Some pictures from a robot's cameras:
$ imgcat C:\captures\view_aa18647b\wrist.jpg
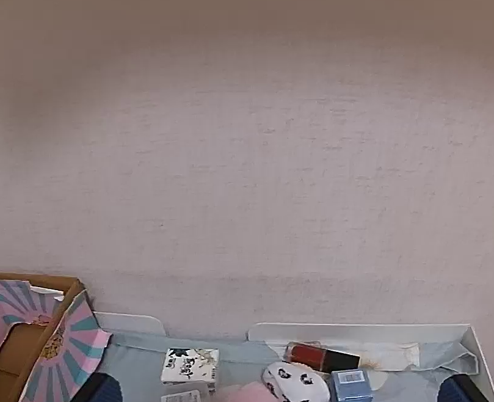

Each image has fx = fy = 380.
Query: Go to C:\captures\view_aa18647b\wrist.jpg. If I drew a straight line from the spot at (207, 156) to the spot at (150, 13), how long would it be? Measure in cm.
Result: 13.5 cm
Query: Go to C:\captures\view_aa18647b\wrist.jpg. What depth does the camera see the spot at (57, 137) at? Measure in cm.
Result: 34.1 cm
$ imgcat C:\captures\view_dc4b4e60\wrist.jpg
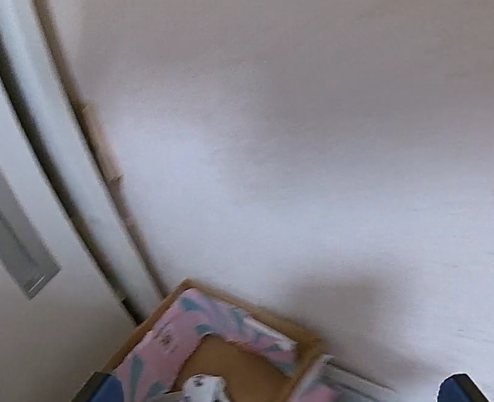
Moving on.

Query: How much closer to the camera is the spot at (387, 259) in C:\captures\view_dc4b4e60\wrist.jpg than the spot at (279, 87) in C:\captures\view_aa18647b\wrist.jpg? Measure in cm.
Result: 7.2 cm
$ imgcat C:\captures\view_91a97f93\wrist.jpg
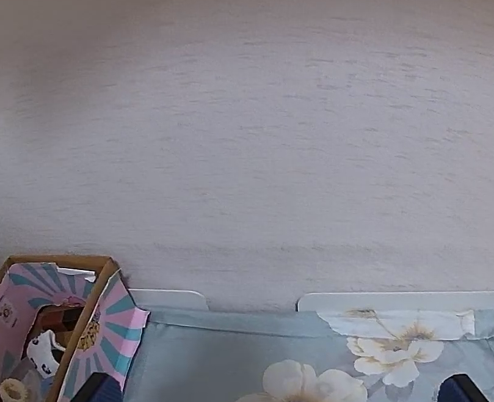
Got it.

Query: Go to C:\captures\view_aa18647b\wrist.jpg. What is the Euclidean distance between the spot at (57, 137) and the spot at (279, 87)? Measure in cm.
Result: 22.0 cm
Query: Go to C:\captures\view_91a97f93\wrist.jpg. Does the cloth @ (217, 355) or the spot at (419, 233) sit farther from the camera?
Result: the cloth @ (217, 355)
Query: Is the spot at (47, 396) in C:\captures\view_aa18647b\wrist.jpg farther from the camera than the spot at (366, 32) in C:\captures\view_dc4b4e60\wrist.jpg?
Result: yes
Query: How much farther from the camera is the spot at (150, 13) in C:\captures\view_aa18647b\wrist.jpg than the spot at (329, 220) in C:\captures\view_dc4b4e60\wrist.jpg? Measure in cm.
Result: 4.5 cm
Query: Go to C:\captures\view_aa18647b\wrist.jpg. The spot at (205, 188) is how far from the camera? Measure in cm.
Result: 34.4 cm
